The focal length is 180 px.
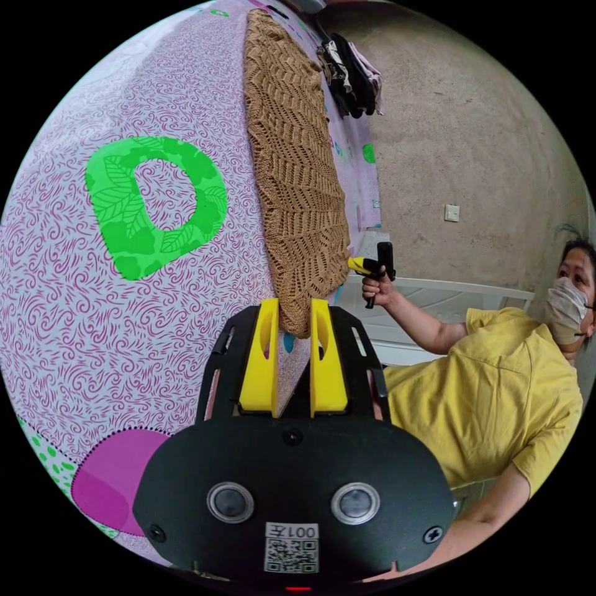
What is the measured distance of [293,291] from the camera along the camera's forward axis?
0.195m

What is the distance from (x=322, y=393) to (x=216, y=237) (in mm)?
135

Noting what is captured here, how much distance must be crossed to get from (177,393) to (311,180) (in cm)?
29.8

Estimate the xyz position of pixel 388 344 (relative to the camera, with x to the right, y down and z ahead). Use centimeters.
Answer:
(124.2, 56.1, 225.9)

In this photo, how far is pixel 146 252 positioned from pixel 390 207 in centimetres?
137.2

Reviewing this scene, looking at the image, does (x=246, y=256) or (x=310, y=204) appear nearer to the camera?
(x=246, y=256)

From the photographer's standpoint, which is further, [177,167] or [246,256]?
[246,256]

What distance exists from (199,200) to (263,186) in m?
0.070

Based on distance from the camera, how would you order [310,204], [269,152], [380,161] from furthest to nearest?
[380,161] → [310,204] → [269,152]

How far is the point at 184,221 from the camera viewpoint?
0.100m

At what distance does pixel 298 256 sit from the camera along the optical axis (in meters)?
0.215

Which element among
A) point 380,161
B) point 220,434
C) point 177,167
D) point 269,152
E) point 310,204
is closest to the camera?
point 220,434

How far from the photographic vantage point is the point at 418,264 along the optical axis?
3.938 feet

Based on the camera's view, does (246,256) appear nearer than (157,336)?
No

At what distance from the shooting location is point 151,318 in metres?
0.085

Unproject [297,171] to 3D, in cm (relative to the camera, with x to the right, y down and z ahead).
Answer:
(-0.4, -18.3, 19.9)

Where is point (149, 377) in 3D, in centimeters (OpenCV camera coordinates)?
(-9.8, 4.7, 8.2)

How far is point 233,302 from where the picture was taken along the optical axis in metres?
0.150

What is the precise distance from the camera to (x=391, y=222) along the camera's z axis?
1.098 meters

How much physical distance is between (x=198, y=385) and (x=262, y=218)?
17.3 cm

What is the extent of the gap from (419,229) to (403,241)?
157 mm

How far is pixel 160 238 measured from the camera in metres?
0.086

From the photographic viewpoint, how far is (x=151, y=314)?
8.5 centimetres
